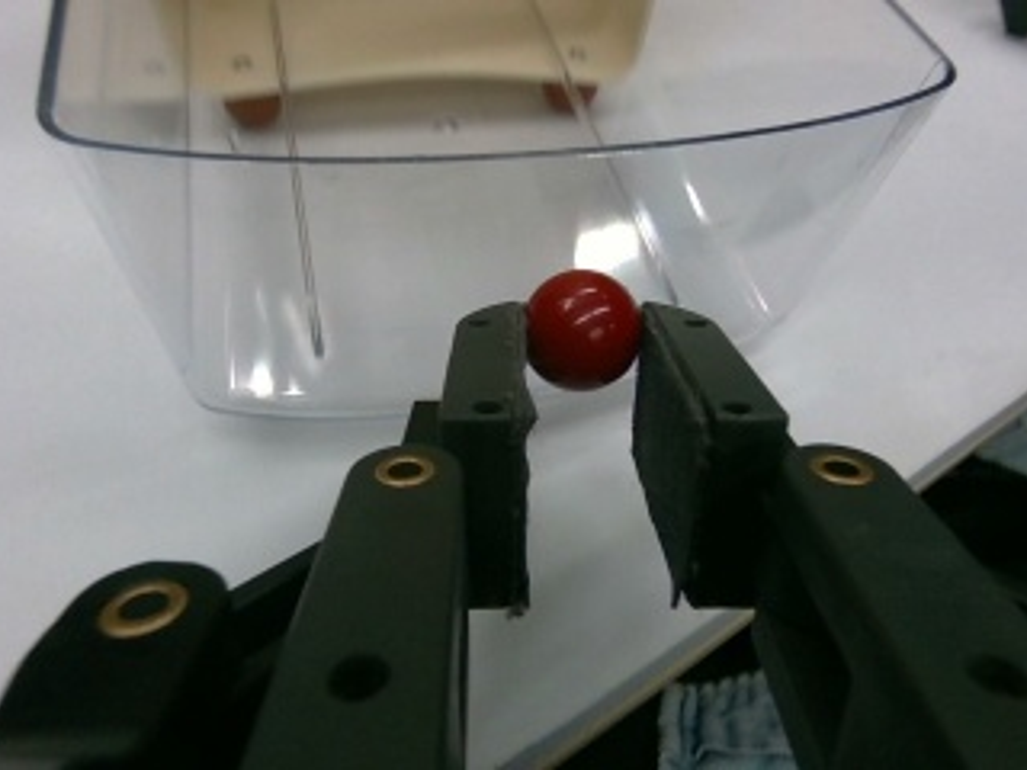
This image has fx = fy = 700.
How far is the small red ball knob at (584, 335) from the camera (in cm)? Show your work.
Physical size: about 1.8 cm
Opposite edges: (584, 271), (584, 389)
Size in pixels = 389 - 271 = 118 px
Distance from the camera = focal length * physical size / size in pixels = 700 * 1.8 / 118 = 10.7 cm
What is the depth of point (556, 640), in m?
0.119
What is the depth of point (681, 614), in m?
0.123
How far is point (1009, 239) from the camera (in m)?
0.202
